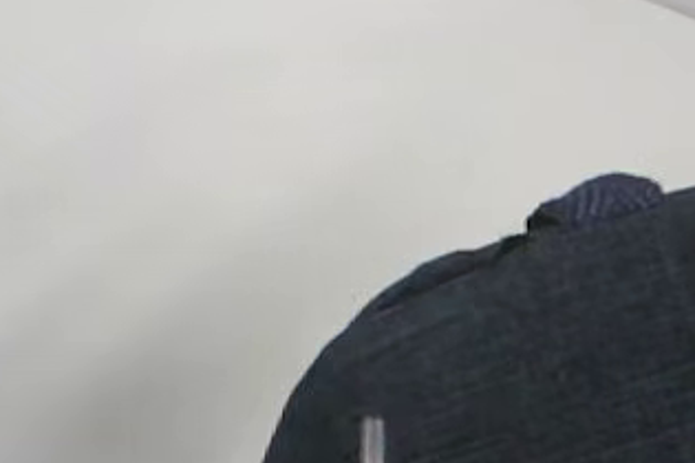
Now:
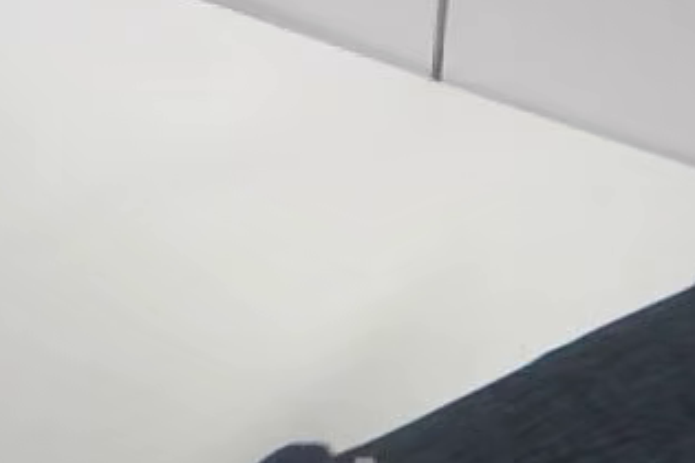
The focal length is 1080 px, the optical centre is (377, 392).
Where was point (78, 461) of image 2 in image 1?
[248, 285]
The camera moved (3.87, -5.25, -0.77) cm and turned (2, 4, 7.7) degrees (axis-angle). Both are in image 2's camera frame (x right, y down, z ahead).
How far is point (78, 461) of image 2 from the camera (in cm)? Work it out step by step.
In image 1: (248, 285)
Lens distortion: small
With the camera's turn undone = (248, 285) rotated by (-2, -4, -7.7) degrees = (161, 345)
Shift in y = 345 − 461 = -116 px
Pixels from centre = 345 − 392 = -47 px
Depth = (focal length × move down − pixels from centre × move ahead) / shift = (1080 × (-5.25) − (-47) × (-0.77)) / (-116) = (-5670 − 36.19) / (-116) = -5706.19 / (-116) = 49.2 cm
